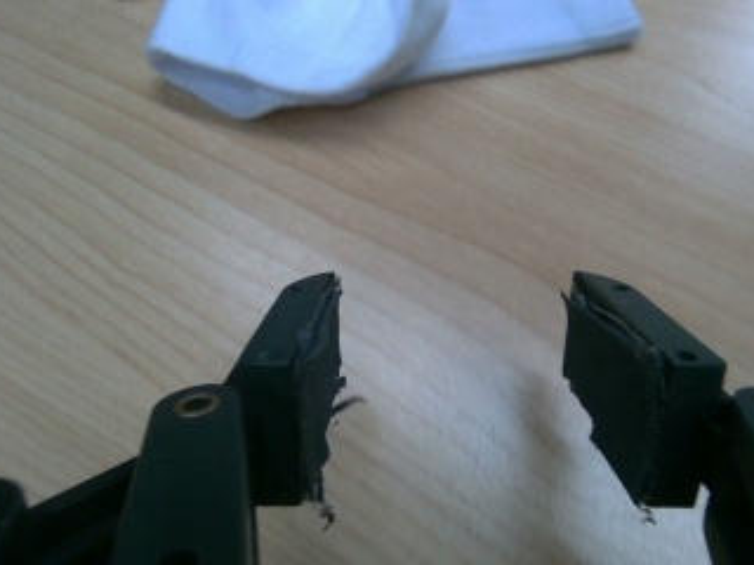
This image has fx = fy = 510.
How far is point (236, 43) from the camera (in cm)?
17.2
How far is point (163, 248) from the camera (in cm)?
15.7
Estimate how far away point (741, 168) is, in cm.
15.7
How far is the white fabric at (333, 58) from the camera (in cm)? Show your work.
Actual span ≈ 14.4 cm
Edge pixels: (149, 58), (559, 58)
Span in the image = 559 − 149 = 410 px
Depth = focal length × actual span ÷ span in the image = 510 × 14.4 ÷ 410 = 17.9 cm
